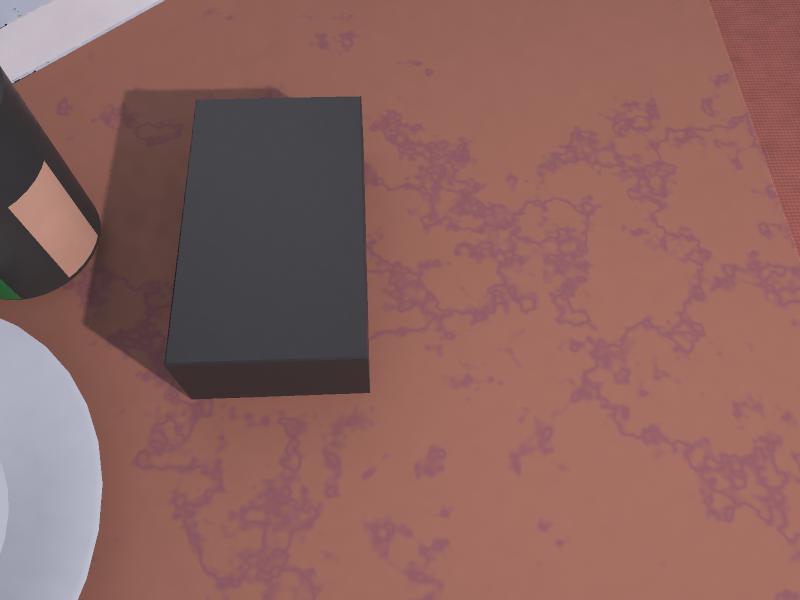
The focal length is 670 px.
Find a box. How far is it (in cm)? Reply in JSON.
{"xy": [272, 251], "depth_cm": 29.5}
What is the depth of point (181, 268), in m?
0.290
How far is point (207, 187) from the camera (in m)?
0.309
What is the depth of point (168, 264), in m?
0.342
